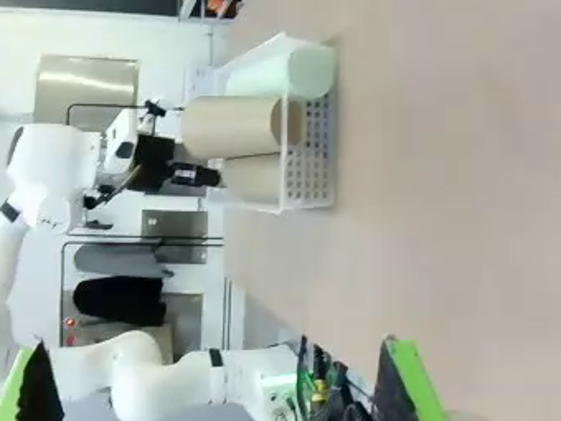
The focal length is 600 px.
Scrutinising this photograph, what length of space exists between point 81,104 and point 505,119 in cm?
426.7

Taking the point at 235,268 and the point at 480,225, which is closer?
the point at 480,225

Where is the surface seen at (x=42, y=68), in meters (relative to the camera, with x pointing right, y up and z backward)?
(-1.788, 1.070, -4.193)

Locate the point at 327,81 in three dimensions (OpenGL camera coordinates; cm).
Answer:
(5.8, 15.2, -70.5)

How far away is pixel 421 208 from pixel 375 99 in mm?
150

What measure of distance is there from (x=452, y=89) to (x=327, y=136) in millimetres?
262

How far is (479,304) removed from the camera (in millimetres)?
434

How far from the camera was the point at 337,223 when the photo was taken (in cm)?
71.3

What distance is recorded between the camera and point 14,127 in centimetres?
414.7

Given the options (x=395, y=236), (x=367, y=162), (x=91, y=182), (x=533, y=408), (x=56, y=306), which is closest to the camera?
(x=533, y=408)

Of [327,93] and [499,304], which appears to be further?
[327,93]

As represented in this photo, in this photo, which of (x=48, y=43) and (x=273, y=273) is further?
(x=48, y=43)

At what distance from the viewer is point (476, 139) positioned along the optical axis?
44.2cm

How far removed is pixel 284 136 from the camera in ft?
2.186

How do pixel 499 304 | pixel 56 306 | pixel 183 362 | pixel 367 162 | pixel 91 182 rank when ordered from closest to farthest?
pixel 499 304
pixel 367 162
pixel 91 182
pixel 183 362
pixel 56 306

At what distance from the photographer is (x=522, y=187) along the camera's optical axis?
38.8 cm

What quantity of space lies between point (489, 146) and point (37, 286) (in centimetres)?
428.0

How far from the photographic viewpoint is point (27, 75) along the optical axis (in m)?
4.183

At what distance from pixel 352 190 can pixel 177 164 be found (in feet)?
1.008

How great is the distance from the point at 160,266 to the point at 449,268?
3.989 meters

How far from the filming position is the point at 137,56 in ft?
14.457

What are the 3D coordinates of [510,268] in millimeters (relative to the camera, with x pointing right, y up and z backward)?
(161, -41, -399)

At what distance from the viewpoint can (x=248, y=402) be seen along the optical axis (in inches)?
46.66
